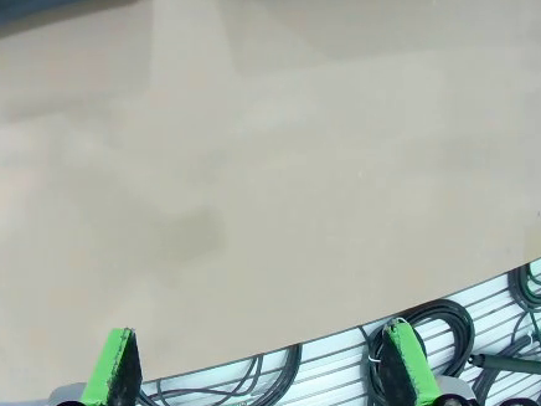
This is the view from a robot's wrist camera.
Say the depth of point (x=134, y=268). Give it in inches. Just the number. 13.9
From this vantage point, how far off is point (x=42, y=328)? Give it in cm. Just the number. 34.7
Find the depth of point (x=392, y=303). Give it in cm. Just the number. 41.1
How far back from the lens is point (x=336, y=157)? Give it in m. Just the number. 0.369
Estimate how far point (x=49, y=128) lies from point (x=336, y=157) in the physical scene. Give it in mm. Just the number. 233
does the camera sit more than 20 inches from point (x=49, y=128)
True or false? false
